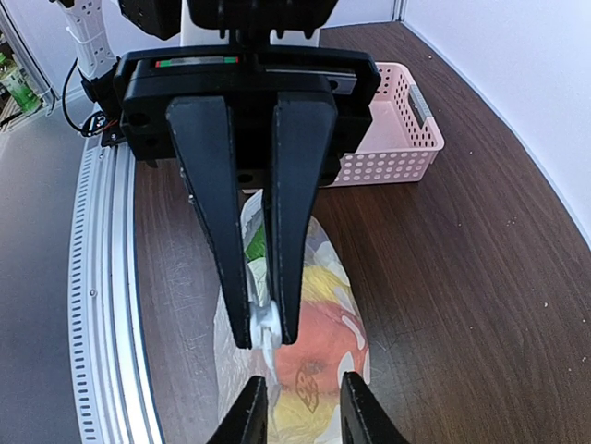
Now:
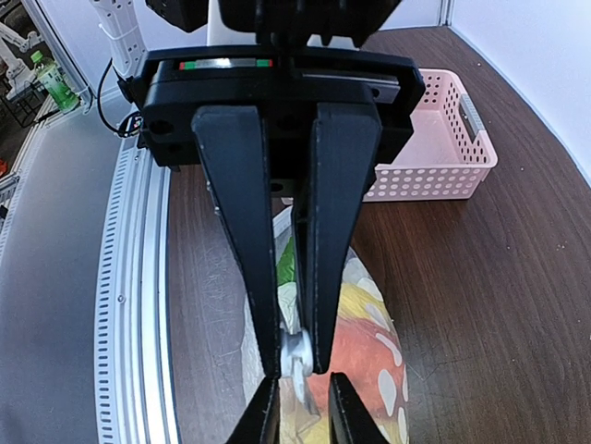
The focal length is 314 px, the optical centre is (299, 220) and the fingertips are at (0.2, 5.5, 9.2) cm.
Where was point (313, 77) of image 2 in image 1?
[276, 72]
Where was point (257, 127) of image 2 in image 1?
[224, 114]
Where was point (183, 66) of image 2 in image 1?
[159, 64]
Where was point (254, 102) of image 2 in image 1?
[221, 93]
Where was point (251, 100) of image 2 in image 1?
[219, 91]
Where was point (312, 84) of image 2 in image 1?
[274, 77]
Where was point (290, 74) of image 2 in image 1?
[254, 68]
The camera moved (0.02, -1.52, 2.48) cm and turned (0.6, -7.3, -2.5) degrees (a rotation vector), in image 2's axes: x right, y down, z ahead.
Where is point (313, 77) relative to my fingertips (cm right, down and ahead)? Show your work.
Match in image 1: (276, 72)
Lens distortion: too large to triangulate
Estimated depth: about 8.9 cm
Right of the camera: about 0.4 cm
Down from the camera: about -4.3 cm
From the fingertips = (right, down, depth) - fingertips = (0.4, -4.3, 8.9) - (0.2, 5.5, 9.2) = (0.2, -9.8, -0.3) cm
Would closing now pinch that exact spot? no
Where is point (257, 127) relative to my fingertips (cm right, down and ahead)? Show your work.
Match in image 1: (224, 114)
Lens distortion: too large to triangulate
Estimated depth: about 8.0 cm
Right of the camera = (x - centre x) * depth / focal length = (257 - 299) * 8.0 / 314 = -1.1 cm
Down from the camera = (y - centre y) * depth / focal length = (127 - 220) * 8.0 / 314 = -2.4 cm
From the fingertips = (right, down, depth) - fingertips = (-1.1, -2.4, 8.0) - (0.2, 5.5, 9.2) = (-1.3, -7.9, -1.2) cm
Would closing now pinch that exact spot? no
